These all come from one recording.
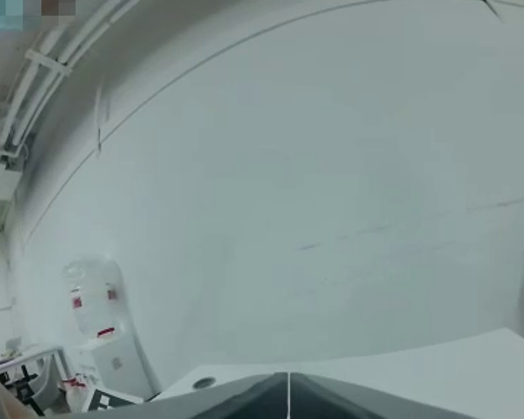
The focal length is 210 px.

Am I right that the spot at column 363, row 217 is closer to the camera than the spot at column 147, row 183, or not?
yep

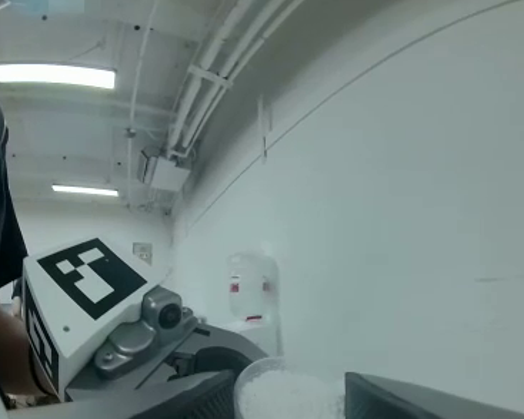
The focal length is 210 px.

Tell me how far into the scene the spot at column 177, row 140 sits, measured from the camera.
about 2523 mm

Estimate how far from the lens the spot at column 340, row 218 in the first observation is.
about 714 mm

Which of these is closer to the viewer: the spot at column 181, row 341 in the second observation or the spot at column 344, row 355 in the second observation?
the spot at column 181, row 341 in the second observation

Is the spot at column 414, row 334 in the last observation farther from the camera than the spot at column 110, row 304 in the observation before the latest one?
nope

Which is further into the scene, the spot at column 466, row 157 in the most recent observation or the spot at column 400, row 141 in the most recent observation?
the spot at column 400, row 141 in the most recent observation

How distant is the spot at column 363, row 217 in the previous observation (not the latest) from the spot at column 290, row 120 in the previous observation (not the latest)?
about 467 mm

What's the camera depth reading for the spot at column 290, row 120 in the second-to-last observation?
about 850 mm

